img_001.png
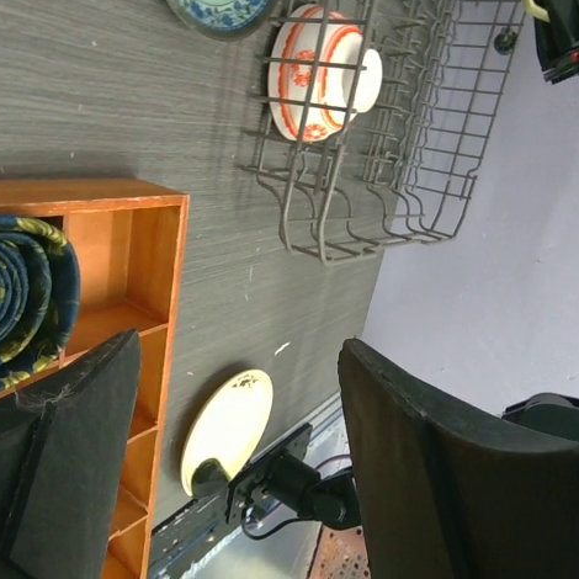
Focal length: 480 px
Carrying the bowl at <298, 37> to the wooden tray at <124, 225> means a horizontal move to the left in the frame.
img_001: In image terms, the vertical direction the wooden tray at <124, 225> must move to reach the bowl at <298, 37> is up.
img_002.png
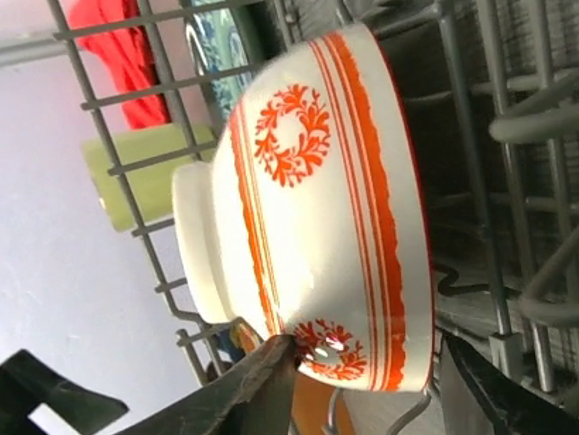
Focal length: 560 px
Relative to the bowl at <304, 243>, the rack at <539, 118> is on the right in the image.
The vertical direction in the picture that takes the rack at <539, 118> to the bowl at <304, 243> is down.
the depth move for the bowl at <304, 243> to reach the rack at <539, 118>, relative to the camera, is closer
